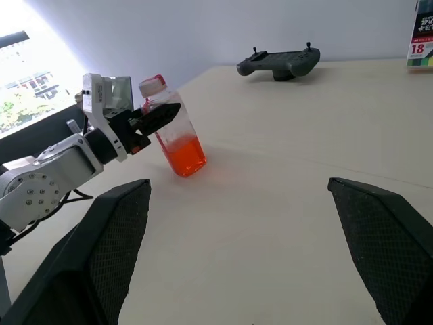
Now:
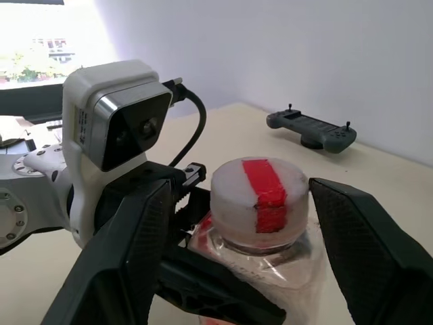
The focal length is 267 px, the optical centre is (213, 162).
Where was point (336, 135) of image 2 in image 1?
[300, 58]
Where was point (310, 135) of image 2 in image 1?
[278, 67]
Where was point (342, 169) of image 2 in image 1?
[315, 86]
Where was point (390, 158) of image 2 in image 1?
[359, 63]
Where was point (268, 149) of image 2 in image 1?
[245, 94]
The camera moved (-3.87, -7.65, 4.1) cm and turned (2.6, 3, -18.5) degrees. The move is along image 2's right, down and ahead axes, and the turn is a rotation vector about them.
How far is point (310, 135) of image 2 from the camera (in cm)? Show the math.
Same point in image 1: (278, 67)
Lens distortion: small
Corrected for the turn = (278, 67) rotated by (-2.6, -3, 18.5) degrees = (287, 104)
Shift in y = 104 - 135 = -31 px
Pixels from centre = 104 - 162 = -58 px
Depth = (focal length * move down - pixels from centre * move ahead) / shift = (267 * (-7.65) - (-58) * 4.1) / (-31) = (-2042.55 - (-237.8)) / (-31) = -1804.75 / (-31) = 58.2 cm
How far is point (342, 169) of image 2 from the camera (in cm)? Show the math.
Same point in image 1: (315, 86)
Lens distortion: small
Corrected for the turn = (315, 86) rotated by (-2.6, -3, 18.5) degrees = (315, 133)
Shift in y = 133 - 169 = -36 px
Pixels from centre = 133 - 162 = -29 px
Depth = (focal length * move down - pixels from centre * move ahead) / shift = (267 * (-7.65) - (-29) * 4.1) / (-36) = (-2042.55 - (-118.9)) / (-36) = -1923.65 / (-36) = 53.4 cm
